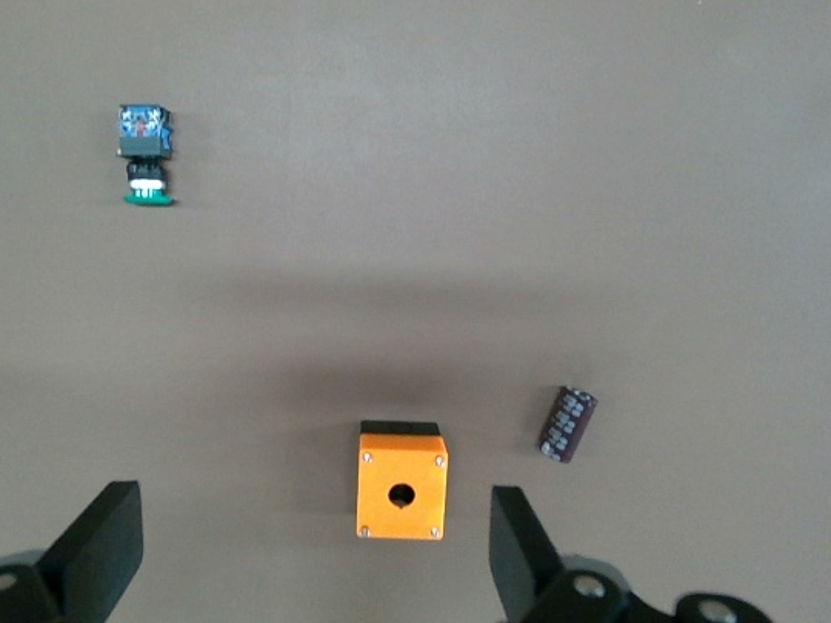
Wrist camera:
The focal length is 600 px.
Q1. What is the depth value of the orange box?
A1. About 48.9cm.

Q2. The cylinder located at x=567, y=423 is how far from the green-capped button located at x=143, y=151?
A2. About 42.4cm.

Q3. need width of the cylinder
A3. roughly 3.2cm

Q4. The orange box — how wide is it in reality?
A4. I'd estimate 7.3cm.

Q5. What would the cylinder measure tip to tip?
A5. 6.7cm.

